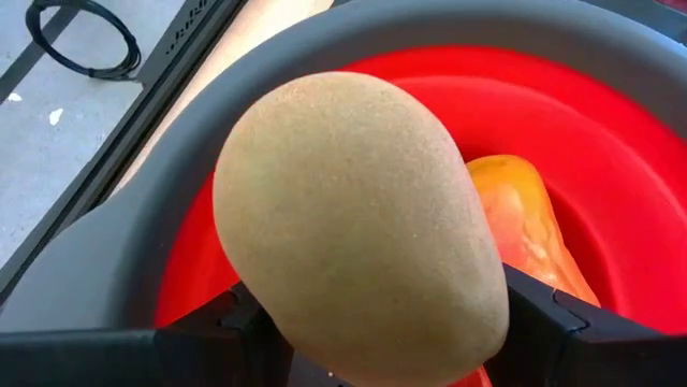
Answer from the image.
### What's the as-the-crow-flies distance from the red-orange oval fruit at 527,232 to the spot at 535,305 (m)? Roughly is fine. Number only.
0.05

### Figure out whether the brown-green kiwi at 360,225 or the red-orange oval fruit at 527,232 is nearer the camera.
brown-green kiwi

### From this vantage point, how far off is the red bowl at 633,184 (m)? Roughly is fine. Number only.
0.12

